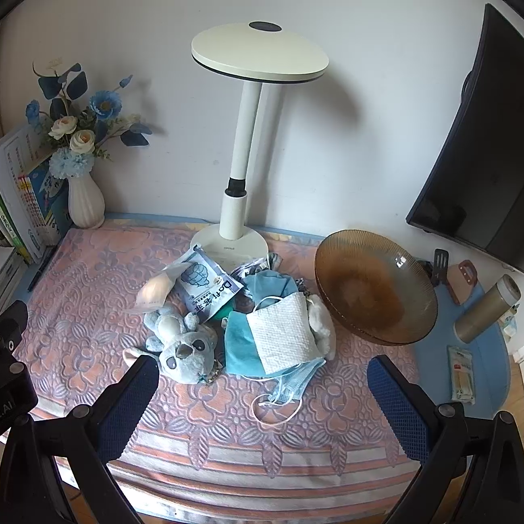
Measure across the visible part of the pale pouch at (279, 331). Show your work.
Actual span ≈ 7.7 cm
Edges: (254, 340), (308, 323)
Span in pixels = √((308 - 254)² + (340 - 323)²) = 57 px
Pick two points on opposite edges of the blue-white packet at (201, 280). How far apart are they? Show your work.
Actual span ≈ 8.3 cm
Edges: (182, 300), (218, 264)
Span in pixels = √((218 - 182)² + (300 - 264)²) = 51 px
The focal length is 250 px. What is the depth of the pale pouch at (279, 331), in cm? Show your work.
Distance from the camera = focal length × actual span / span in pixels = 250 × 7.7 / 57 = 33.8 cm
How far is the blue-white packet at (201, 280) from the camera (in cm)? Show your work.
Distance from the camera = focal length × actual span / span in pixels = 250 × 8.3 / 51 = 40.7 cm
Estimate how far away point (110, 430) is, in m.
0.06
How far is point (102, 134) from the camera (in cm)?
34.2
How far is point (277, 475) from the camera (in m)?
0.26
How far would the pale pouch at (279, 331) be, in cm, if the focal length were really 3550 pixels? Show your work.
Distance from the camera = focal length × actual span / span in pixels = 3550 × 7.7 / 57 = 479.6 cm
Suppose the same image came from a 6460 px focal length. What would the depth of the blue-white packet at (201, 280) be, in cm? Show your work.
Distance from the camera = focal length × actual span / span in pixels = 6460 × 8.3 / 51 = 1051.3 cm
